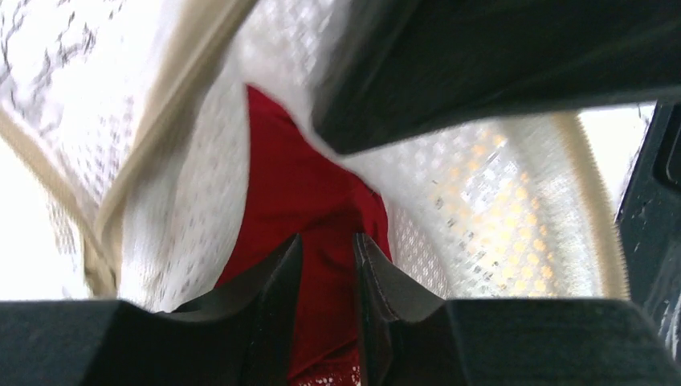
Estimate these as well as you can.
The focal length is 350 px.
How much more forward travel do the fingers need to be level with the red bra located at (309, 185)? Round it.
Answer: 4 centimeters more.
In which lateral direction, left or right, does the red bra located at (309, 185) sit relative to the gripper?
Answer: That's left.
